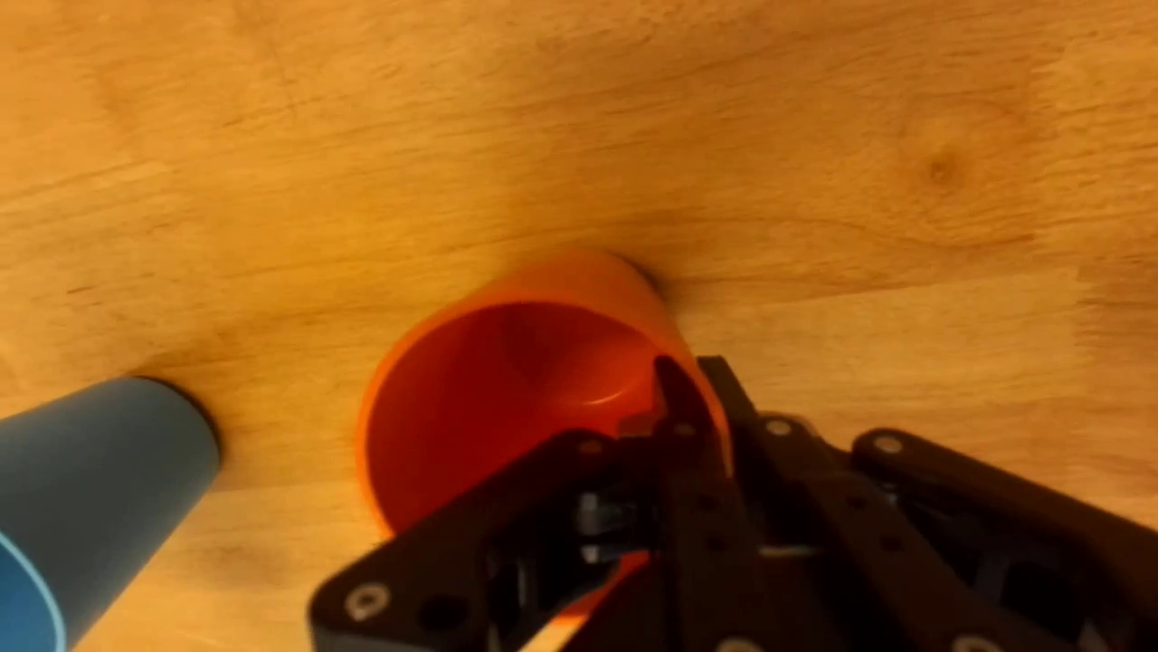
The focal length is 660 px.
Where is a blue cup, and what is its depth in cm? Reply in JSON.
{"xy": [110, 460], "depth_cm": 21.4}
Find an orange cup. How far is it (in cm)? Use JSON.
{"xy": [520, 368], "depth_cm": 21.7}
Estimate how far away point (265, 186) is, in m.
0.215
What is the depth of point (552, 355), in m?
0.217
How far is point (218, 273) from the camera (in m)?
0.231
